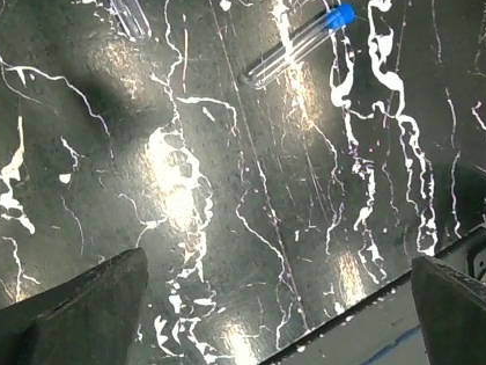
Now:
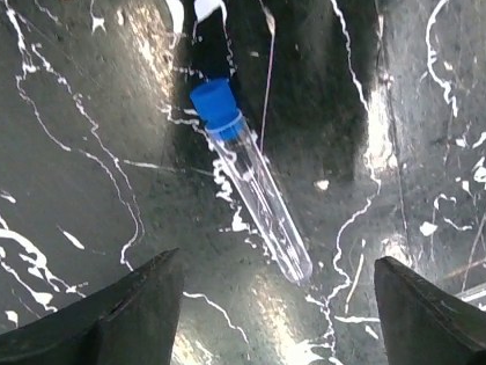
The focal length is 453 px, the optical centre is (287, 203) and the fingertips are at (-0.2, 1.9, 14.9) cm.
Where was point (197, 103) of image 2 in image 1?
out of view
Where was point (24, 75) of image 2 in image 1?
out of view
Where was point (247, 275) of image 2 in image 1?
[99, 52]
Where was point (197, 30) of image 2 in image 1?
out of view
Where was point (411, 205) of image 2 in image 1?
out of view
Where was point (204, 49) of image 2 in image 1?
out of view
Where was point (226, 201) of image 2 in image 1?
out of view
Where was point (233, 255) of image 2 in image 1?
[85, 30]
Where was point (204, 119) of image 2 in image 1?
out of view
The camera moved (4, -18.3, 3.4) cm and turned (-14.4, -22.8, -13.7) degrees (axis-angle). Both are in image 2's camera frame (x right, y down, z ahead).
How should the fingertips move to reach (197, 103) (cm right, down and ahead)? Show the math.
Same point in image 1: out of view, so can't triangulate
Depth by eye ≈ 14.0 cm
Right of the camera = (x - centre x) · depth / focal length = (197 - 287) · 14.0 / 453 = -2.8 cm
Down from the camera = (y - centre y) · depth / focal length = (103 - 203) · 14.0 / 453 = -3.1 cm
Offset = (right, down, depth) - fingertips = (-2.8, -3.1, 14.0) - (-0.2, 1.9, 14.9) = (-2.6, -5.0, -0.9) cm
Would the fingertips close on that exact spot? no
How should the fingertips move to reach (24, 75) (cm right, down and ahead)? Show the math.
Same point in image 1: out of view, so can't triangulate
Depth by eye ≈ 14.3 cm
Right of the camera = (x - centre x) · depth / focal length = (24 - 287) · 14.3 / 453 = -8.3 cm
Down from the camera = (y - centre y) · depth / focal length = (75 - 203) · 14.3 / 453 = -4.0 cm
Offset = (right, down, depth) - fingertips = (-8.3, -4.0, 14.3) - (-0.2, 1.9, 14.9) = (-8.1, -5.9, -0.6) cm
Would the fingertips close on that exact spot? no
